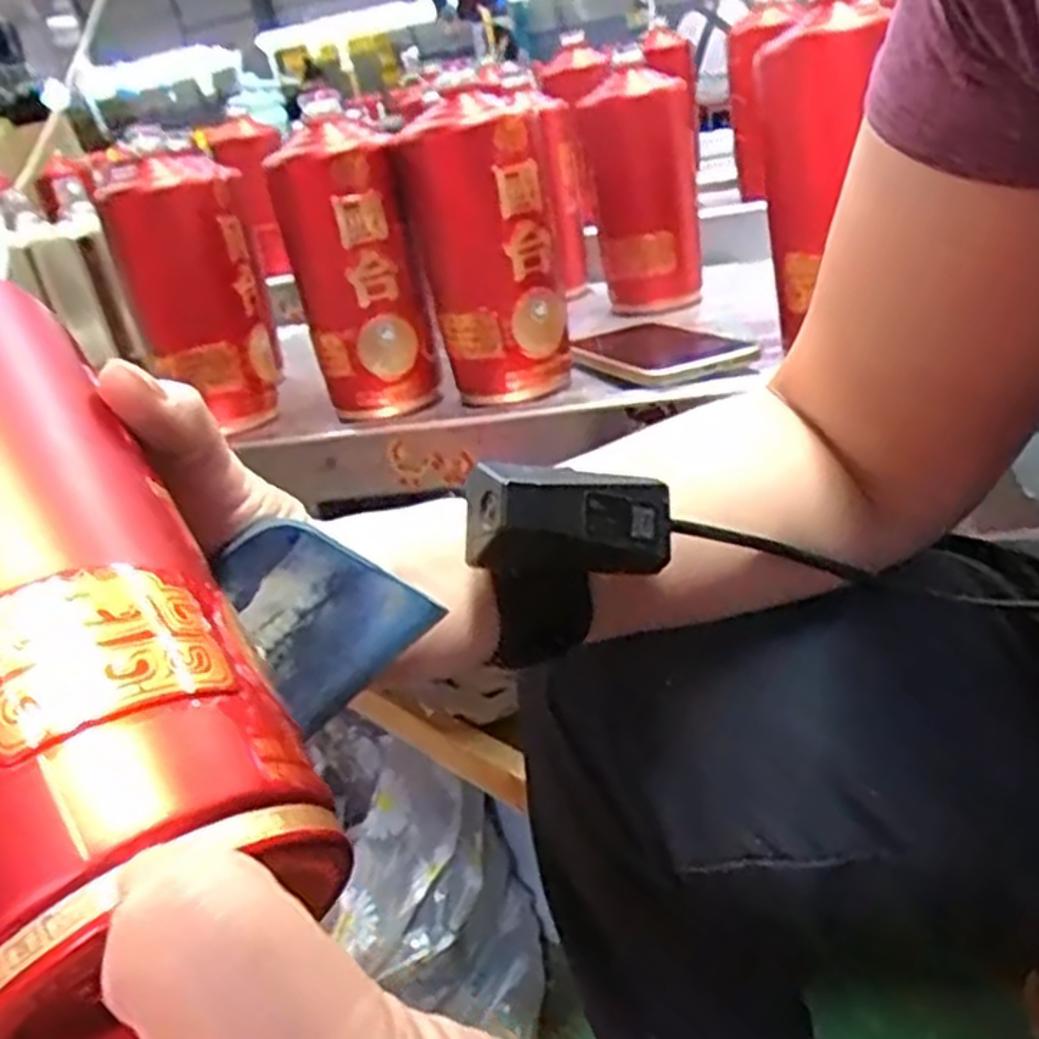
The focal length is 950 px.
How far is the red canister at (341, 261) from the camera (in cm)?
60.8
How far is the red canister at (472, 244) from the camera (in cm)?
59.8
